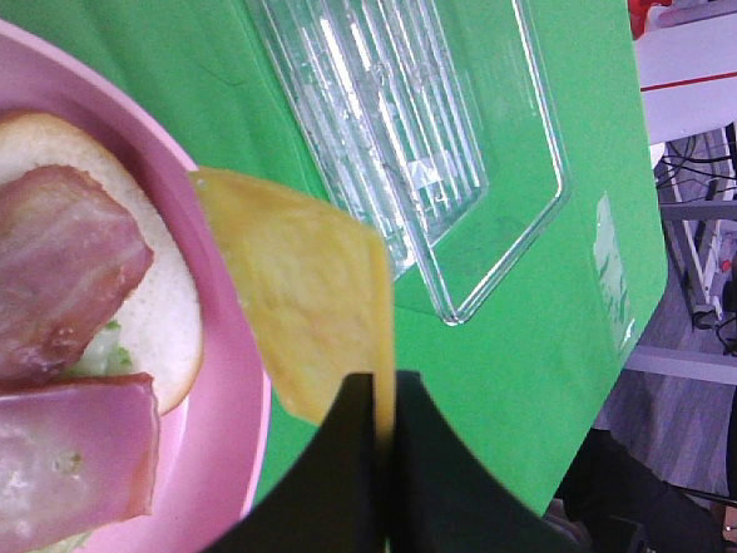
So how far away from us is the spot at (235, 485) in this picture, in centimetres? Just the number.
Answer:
21.0
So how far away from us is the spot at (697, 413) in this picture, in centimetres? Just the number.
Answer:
344.9
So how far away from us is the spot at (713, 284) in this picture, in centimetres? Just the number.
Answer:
338.7
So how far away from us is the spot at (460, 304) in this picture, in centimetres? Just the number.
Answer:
27.0
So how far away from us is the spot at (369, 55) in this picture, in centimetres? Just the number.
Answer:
29.1
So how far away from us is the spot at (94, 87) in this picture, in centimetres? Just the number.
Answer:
16.6
